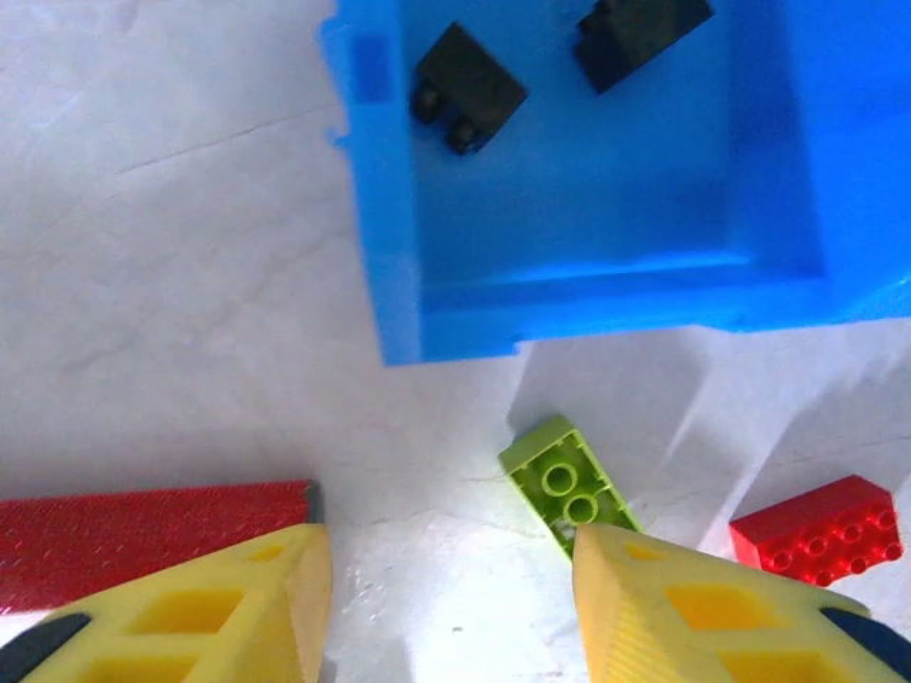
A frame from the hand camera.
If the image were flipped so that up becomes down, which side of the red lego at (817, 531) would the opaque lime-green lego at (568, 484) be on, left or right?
left
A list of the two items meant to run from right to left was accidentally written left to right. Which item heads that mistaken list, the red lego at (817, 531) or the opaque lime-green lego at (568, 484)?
the opaque lime-green lego
